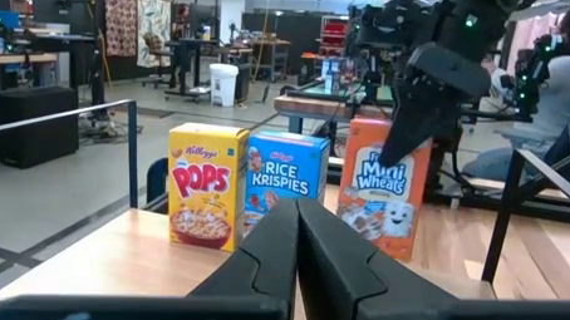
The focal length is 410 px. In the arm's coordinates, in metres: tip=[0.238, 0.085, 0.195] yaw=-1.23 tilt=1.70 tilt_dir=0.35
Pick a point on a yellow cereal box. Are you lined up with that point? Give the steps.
Yellow cereal box: pixel (206, 183)
Going straight down, the gripper lands: below the image
Gap right in the image ≈ -0.063 m
Gap up in the image ≈ 0.279 m
Image right, in the arm's axes = (cos(yaw), sin(yaw)) = (cos(-1.23), sin(-1.23)) = (0.334, -0.942)
Image up, in the arm's axes = (-sin(yaw), cos(yaw)) = (0.942, 0.334)
Move = gap right × image right + gap up × image up = -0.063 × (0.334, -0.942) + 0.279 × (0.942, 0.334) = (0.242, 0.153) m
Goal = tip + move = (0.238, 0.085) + (0.242, 0.153) = (0.480, 0.238) m
Length of the move = √(0.242² + 0.153²) = 0.286 m
Lined up (within 0.02 m)? 0.286 ≥ 0.02, so no
